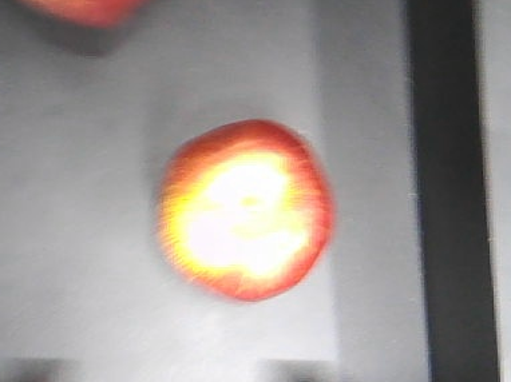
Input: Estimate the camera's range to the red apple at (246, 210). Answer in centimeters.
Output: 26.0 cm.
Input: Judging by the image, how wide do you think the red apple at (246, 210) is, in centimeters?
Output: 6.9 cm.
